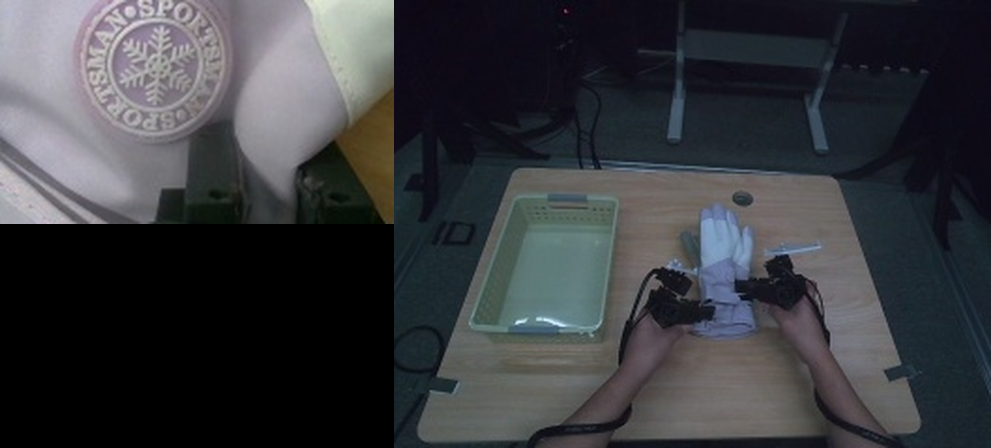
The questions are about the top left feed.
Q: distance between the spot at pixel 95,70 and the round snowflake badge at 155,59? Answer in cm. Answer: Best guess: 1.1 cm.
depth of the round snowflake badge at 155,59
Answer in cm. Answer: 8.8 cm.
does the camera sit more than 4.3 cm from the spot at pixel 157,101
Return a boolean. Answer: true
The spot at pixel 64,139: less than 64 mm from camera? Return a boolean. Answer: false
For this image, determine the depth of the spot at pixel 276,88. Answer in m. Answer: 0.088 m, roughly.
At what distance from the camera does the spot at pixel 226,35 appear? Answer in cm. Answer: It's about 8.9 cm away.
